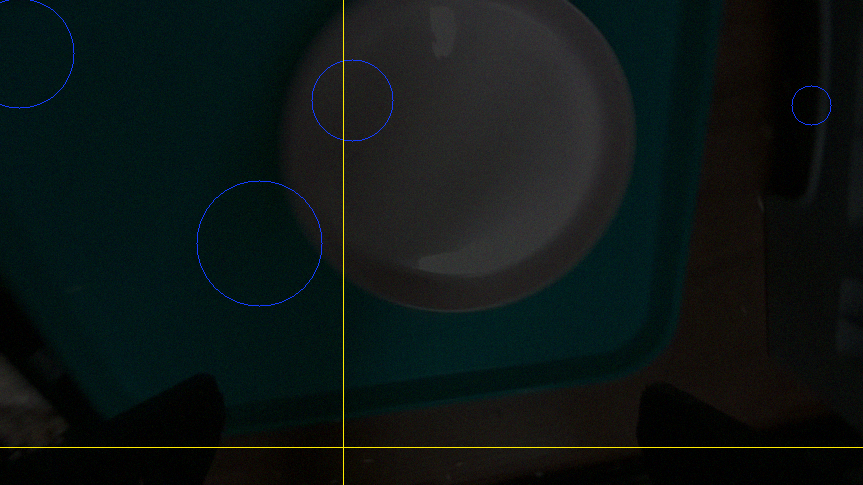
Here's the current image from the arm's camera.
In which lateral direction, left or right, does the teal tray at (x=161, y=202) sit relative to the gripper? left
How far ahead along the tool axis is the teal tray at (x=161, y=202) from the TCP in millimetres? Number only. 163
